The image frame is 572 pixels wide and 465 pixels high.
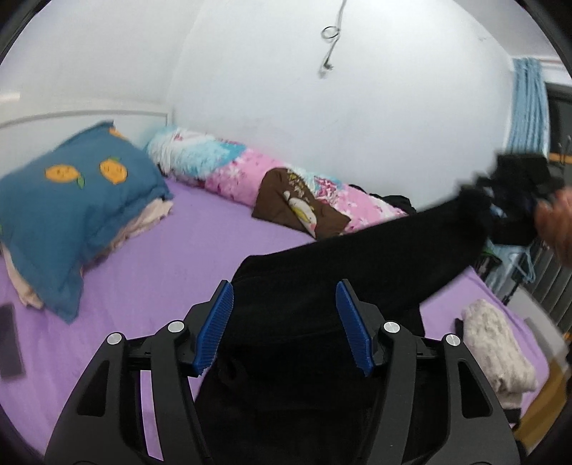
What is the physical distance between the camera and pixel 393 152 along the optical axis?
1.254m

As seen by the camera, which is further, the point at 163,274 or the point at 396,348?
the point at 163,274

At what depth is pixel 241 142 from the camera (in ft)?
4.117

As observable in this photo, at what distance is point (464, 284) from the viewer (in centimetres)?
86.3

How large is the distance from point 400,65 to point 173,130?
1.467 meters

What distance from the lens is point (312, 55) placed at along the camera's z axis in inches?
39.61

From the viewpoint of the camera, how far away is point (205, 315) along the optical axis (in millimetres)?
85

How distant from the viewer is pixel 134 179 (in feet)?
1.673

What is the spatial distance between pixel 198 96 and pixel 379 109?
1139mm

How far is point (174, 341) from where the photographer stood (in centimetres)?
6.6

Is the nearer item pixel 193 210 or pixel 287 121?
pixel 193 210

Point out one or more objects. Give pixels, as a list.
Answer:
- black fleece jacket (322,304)

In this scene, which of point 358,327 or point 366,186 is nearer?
point 358,327

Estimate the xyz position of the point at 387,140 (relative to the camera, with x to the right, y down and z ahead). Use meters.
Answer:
(0.678, -0.592, 1.220)

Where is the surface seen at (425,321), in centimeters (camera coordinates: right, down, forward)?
(46.5, 29.0, 56.1)

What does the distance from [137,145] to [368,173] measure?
1382 millimetres

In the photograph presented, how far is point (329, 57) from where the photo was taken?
1.007m

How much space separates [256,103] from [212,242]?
956mm
